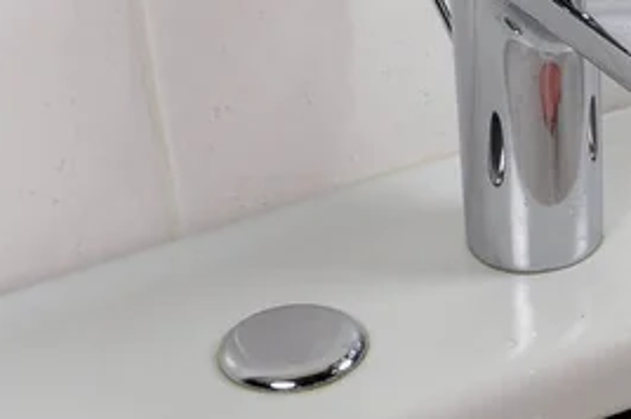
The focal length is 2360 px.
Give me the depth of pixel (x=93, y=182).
72.6 cm
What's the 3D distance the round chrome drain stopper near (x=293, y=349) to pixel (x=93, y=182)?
8.4 cm
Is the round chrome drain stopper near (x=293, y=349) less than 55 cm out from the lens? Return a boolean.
False
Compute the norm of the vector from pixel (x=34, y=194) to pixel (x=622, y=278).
18.3 cm
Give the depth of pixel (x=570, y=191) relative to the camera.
73.1 cm
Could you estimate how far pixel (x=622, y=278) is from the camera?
74.4 cm
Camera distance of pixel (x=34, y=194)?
71.7 cm
